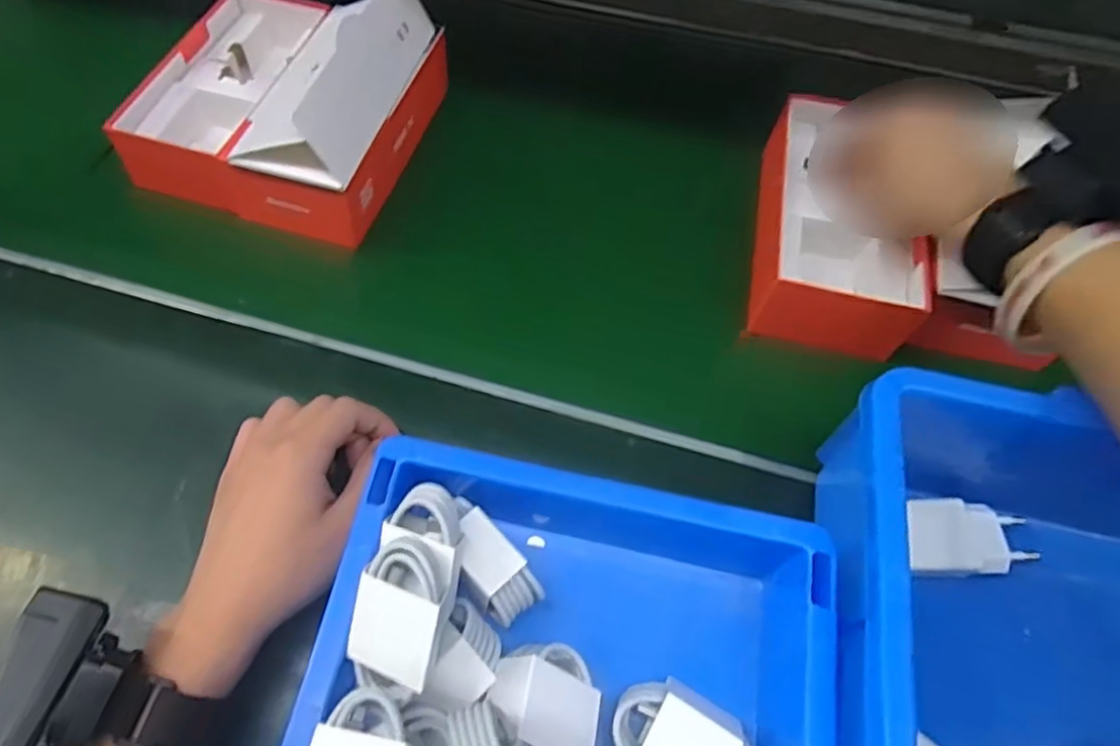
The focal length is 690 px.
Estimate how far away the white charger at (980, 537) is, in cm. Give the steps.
Edges: (908, 553), (1038, 553)
Real span ≈ 6.6 cm
Span in the image = 1038 − 908 = 130 px
Distance = focal length × real span / span in the image = 690 × 6.6 / 130 = 35.0 cm
